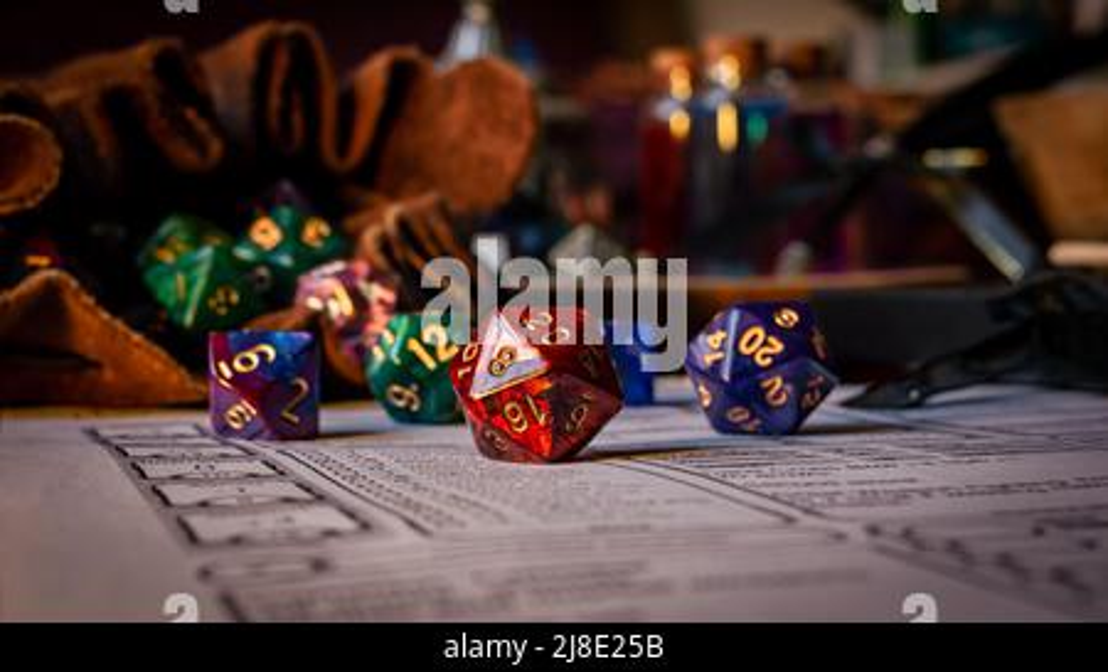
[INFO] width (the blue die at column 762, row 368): 20 mm.
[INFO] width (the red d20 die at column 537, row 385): 21 mm.
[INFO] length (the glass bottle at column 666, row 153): 49 mm.
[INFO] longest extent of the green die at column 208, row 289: 20 mm.
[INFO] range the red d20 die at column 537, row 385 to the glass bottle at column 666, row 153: 250 mm.
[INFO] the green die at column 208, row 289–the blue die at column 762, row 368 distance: 98 mm.
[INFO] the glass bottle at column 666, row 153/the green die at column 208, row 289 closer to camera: The green die.
